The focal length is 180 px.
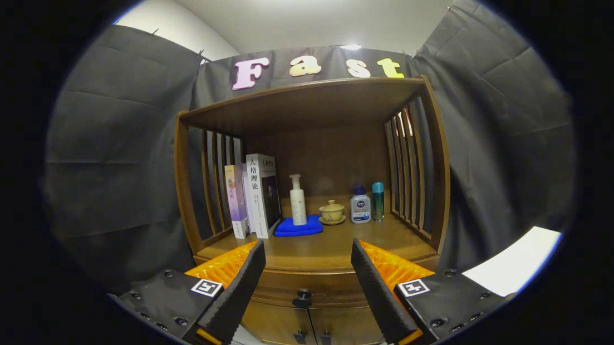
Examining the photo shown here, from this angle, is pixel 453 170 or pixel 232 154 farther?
pixel 453 170

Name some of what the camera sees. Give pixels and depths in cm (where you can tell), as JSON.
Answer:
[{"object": "folded blue cloth", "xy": [293, 230], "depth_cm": 48.6}, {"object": "small white bottle", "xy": [360, 206], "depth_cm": 52.9}, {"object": "countertop", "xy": [336, 244], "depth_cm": 40.5}, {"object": "white pump bottle", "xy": [298, 202], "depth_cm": 54.8}, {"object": "drawer", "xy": [308, 287], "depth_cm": 28.4}, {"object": "wooden cabinet", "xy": [431, 186]}]

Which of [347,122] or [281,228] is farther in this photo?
[347,122]

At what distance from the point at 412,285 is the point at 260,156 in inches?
19.05

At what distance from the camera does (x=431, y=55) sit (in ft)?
3.042

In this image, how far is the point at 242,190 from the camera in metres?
0.497

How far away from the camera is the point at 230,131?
21.12 inches

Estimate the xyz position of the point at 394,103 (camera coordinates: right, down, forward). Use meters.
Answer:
(0.214, -0.194, 0.378)

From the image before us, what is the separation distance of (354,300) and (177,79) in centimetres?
161.5

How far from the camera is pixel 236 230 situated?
18.21 inches

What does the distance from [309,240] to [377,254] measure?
1.183ft

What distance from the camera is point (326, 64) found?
3.906 ft

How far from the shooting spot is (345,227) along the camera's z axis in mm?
520

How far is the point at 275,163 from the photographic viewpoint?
667mm

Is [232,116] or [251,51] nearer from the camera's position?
[232,116]

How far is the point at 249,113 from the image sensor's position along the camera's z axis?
404 mm

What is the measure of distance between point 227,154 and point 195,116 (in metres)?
0.234

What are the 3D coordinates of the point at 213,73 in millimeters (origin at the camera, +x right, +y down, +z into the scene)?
(-778, -932, 1138)
